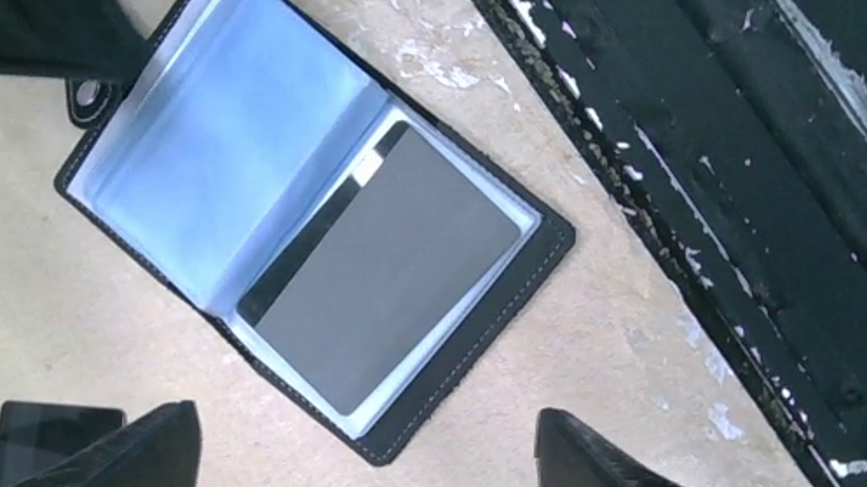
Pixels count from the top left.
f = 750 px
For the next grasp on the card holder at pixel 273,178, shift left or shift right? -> Hmm, left.
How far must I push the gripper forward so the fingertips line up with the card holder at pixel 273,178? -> It's 114 mm.
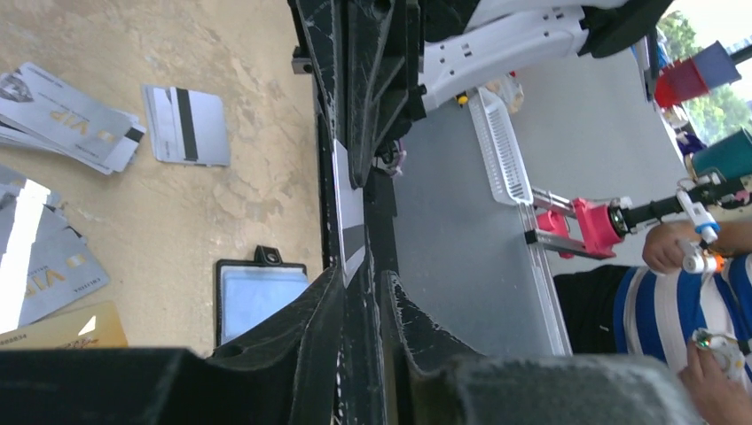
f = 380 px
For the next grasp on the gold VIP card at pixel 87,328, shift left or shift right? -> Hmm, left.
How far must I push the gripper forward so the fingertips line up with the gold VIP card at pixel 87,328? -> It's 51 mm.
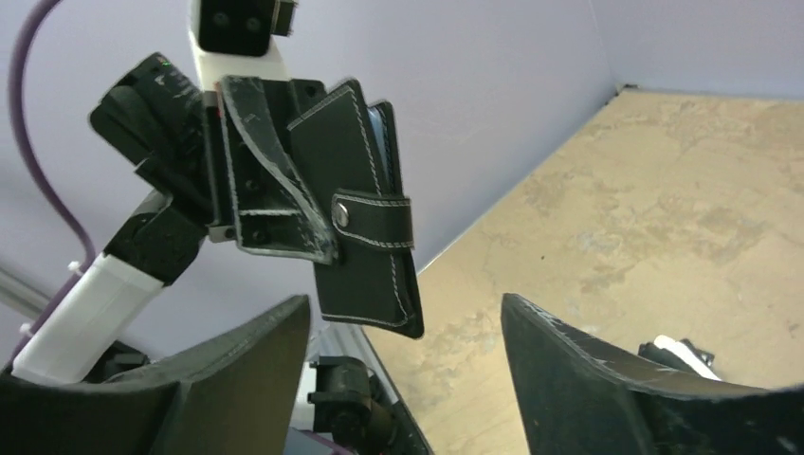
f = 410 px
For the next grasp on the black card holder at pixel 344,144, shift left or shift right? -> Hmm, left.
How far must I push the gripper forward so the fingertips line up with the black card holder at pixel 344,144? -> It's 62 mm.
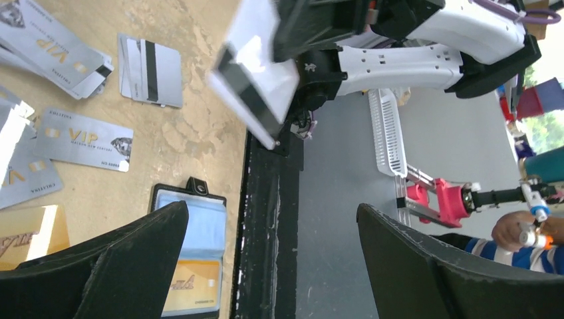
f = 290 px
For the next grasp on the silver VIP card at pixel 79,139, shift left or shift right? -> Hmm, left.
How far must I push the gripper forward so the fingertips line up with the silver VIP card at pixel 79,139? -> It's 139 mm.
